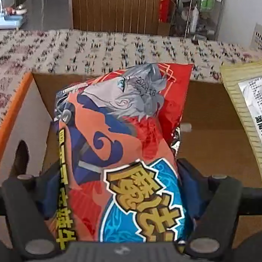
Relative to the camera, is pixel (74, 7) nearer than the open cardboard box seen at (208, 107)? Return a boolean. false
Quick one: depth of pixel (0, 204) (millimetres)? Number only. 93
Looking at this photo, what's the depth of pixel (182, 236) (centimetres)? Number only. 11.5
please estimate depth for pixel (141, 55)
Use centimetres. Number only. 50.1
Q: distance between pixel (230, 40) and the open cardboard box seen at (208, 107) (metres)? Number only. 1.638
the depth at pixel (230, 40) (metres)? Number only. 1.747
